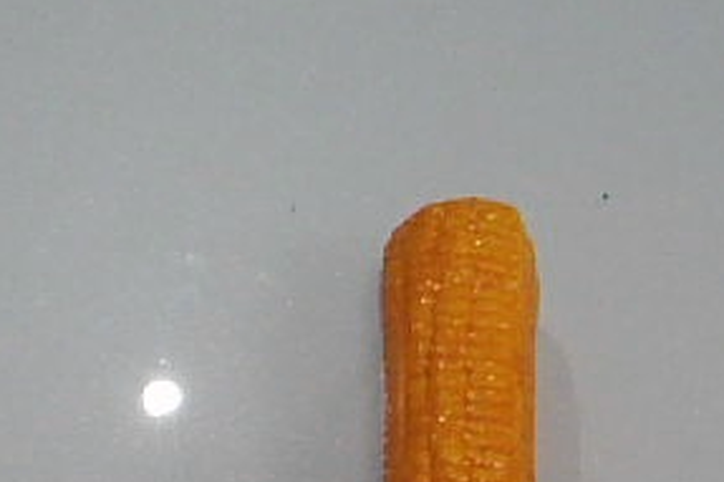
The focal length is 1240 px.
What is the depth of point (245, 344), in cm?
38.4
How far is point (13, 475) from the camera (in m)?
0.37
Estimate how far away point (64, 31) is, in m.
0.46
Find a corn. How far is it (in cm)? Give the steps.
Location: (462, 276)
Endpoints: (387, 437), (533, 437)
Span in the image = 533 − 387 = 146 px
True span ≈ 3.7 cm
Depth = focal length × true span / span in the image = 1240 × 3.7 / 146 = 31.4 cm
